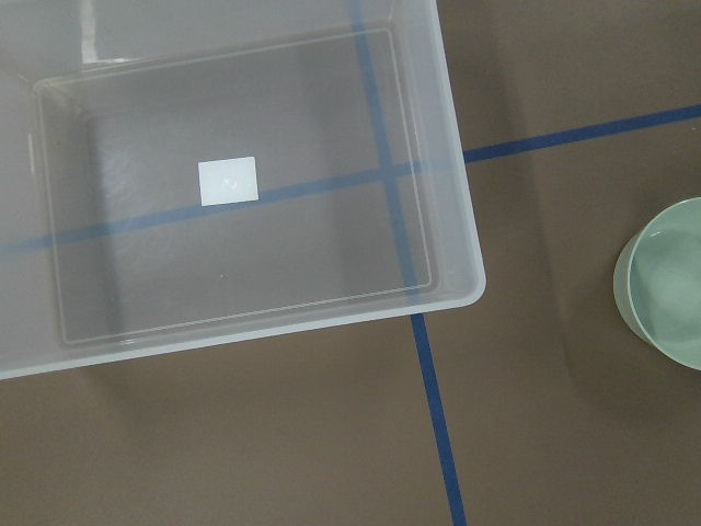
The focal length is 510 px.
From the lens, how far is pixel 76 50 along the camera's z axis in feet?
1.293

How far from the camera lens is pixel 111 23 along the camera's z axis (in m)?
0.367

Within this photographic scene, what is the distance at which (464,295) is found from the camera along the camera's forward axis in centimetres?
29.7

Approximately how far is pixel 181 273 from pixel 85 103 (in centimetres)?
15.9

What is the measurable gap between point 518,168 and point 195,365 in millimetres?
292

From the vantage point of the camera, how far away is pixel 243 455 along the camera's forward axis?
382 millimetres

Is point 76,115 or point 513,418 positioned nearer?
point 513,418

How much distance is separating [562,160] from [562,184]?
0.019 m

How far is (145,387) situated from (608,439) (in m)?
0.350

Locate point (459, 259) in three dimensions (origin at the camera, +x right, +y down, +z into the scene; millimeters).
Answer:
(69, -4, 326)

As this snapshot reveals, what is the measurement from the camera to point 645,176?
395 millimetres

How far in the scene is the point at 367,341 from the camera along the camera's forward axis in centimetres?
38.7

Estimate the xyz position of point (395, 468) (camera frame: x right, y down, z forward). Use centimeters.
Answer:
(3.3, 15.1, 37.9)

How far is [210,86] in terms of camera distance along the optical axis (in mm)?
408

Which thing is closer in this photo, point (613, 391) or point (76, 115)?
point (613, 391)

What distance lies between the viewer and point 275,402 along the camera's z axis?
385mm

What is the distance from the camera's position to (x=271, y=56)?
0.409 m

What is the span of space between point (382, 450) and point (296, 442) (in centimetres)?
6.5

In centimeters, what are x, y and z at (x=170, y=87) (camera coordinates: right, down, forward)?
(-14.5, -14.3, 40.8)

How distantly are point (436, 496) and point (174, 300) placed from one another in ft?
0.808
